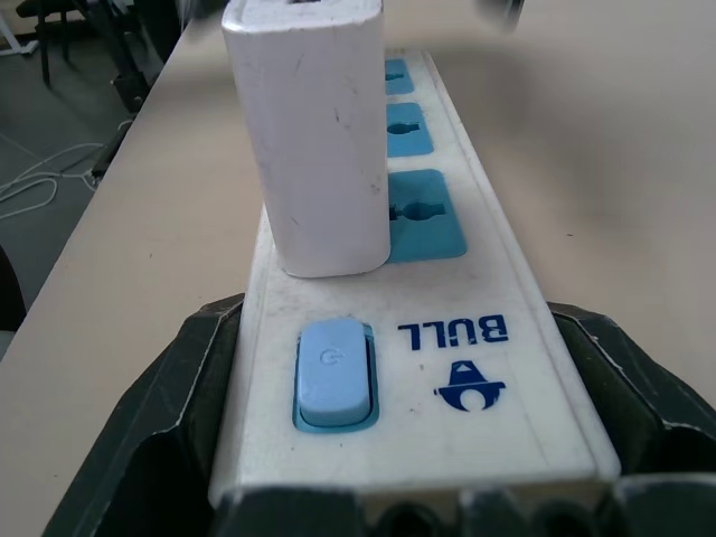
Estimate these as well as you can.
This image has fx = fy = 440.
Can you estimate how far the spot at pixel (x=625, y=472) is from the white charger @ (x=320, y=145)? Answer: The distance is about 6.7 centimeters.
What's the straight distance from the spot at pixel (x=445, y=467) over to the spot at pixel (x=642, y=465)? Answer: roughly 2.8 centimeters
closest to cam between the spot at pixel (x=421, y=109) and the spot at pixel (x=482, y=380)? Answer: The nearer one is the spot at pixel (x=482, y=380).
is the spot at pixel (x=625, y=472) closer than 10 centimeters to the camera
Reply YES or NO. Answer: YES.
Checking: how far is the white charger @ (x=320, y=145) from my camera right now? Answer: Estimated at 6.9 centimeters.
